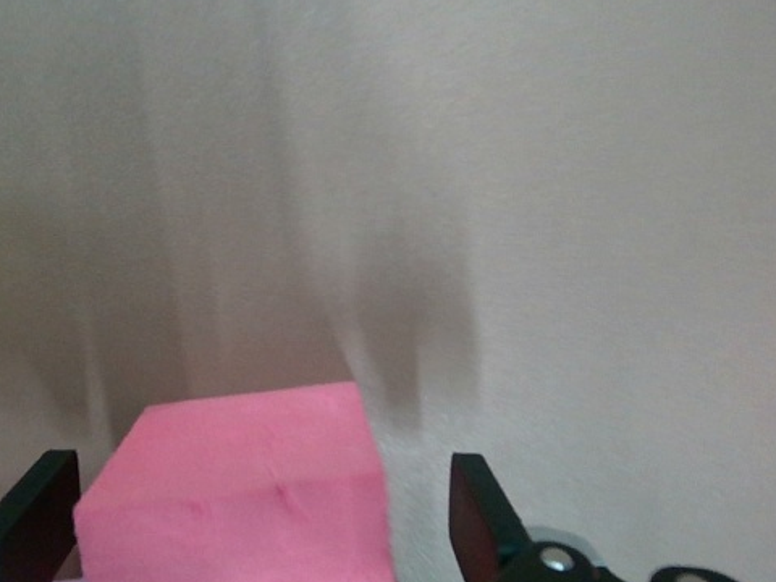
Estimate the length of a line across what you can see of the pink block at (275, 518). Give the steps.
Physical span ≈ 5.6 cm
Opposite edges: (78, 542), (385, 505)
Span in pixels = sqrt((385 - 78)^2 + (542 - 505)^2) = 309 px
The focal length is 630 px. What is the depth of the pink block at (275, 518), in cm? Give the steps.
Depth = focal length * physical span / span in pixels = 630 * 5.6 / 309 = 11.4 cm
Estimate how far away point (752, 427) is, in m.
0.178
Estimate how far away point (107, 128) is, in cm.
16.9
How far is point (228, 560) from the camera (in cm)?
11.3
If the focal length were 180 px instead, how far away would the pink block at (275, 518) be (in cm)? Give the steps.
Depth = focal length * physical span / span in pixels = 180 * 5.6 / 309 = 3.3 cm
